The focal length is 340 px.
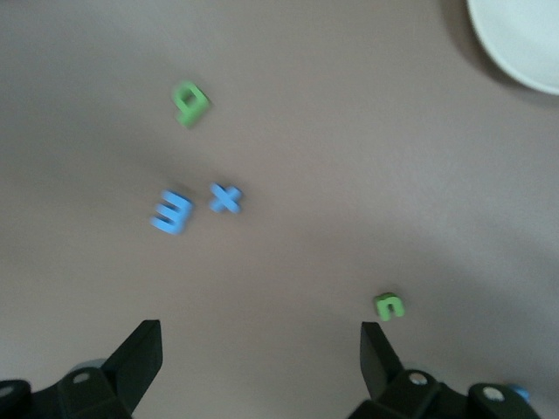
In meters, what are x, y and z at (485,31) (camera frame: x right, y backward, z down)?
(0.157, -0.259, -0.140)

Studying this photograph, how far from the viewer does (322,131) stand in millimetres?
300

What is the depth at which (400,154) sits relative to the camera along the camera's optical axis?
305mm

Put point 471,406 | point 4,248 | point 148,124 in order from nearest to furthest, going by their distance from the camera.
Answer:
point 471,406 → point 148,124 → point 4,248

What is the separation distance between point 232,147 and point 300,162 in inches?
2.43

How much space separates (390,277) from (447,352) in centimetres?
10.9

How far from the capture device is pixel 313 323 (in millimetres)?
344

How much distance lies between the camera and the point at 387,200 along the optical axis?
315 mm

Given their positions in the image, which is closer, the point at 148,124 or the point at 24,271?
the point at 148,124

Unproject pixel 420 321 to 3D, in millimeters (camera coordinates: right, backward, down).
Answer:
(142, -345, 111)

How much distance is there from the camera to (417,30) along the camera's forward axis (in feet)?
0.913

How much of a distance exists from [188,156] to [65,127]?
11.1cm

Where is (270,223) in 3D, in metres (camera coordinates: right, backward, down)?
(-0.011, -0.320, 0.010)

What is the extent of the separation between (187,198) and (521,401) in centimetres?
27.4

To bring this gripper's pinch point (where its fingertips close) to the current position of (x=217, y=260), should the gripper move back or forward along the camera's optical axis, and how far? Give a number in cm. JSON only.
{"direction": "forward", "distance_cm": 16.2}

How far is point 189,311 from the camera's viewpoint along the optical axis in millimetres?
337

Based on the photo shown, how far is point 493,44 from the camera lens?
0.261 m

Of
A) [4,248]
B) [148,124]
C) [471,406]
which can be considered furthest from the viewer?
[4,248]

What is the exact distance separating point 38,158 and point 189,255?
0.526 feet

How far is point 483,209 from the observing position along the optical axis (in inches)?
12.51

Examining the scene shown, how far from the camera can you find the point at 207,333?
1.125ft

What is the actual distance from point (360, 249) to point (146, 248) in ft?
0.674

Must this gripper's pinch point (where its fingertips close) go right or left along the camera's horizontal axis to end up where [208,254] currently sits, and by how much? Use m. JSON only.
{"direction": "left", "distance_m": 0.061}

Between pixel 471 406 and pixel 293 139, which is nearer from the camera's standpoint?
pixel 471 406

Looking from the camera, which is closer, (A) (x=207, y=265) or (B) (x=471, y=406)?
(B) (x=471, y=406)

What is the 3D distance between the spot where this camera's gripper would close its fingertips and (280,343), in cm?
19.6

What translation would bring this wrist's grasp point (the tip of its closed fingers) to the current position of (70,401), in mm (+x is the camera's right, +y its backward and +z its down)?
(-48, 71, -10)
